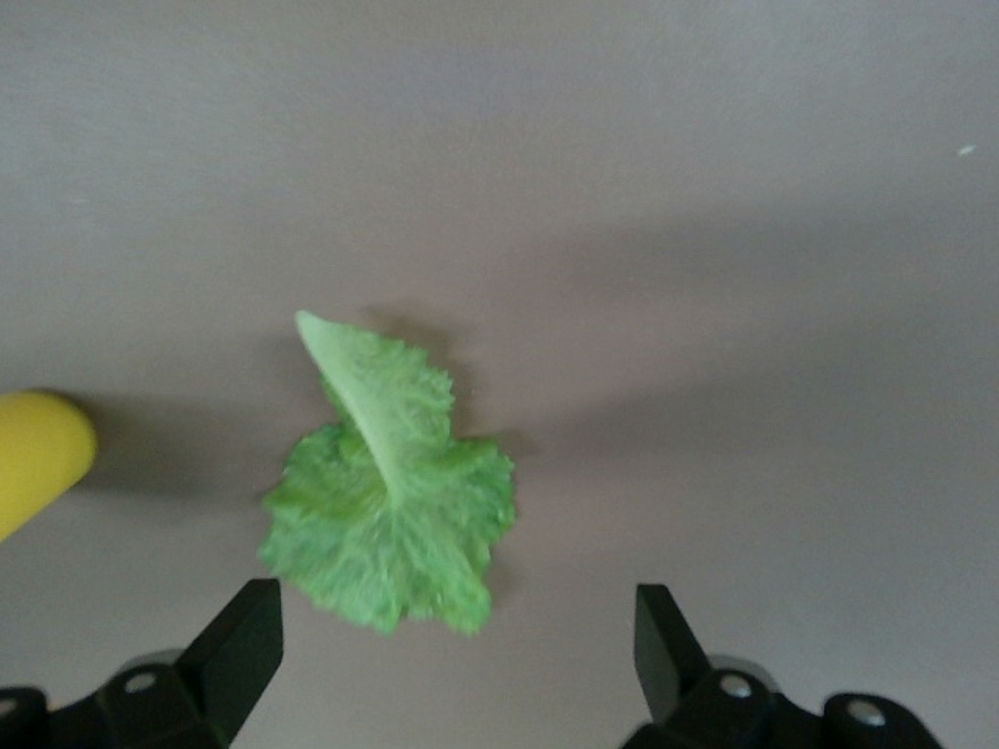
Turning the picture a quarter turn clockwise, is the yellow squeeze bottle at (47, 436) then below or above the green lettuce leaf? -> above
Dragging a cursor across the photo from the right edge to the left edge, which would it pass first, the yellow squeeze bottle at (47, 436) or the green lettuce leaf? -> the green lettuce leaf
